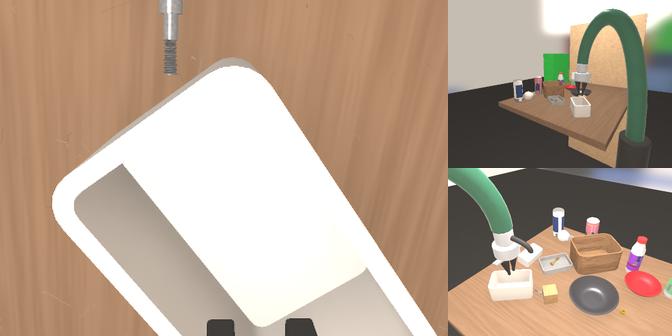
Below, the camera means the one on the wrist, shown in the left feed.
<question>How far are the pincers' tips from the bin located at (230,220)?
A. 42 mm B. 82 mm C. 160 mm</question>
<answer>B</answer>
